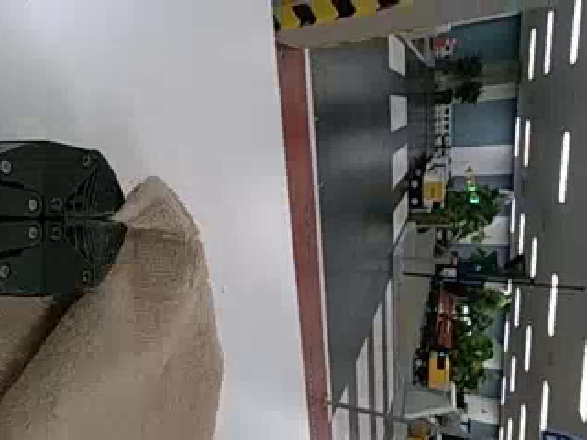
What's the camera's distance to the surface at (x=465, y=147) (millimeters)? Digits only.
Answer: 14359
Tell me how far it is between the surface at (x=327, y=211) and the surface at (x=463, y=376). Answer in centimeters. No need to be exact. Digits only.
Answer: 818
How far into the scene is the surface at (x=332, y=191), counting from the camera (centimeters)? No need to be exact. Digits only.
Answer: 355
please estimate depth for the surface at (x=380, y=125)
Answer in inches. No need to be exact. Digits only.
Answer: 223
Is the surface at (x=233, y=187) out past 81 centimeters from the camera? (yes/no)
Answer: no
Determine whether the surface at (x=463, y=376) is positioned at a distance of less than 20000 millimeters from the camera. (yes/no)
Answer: yes
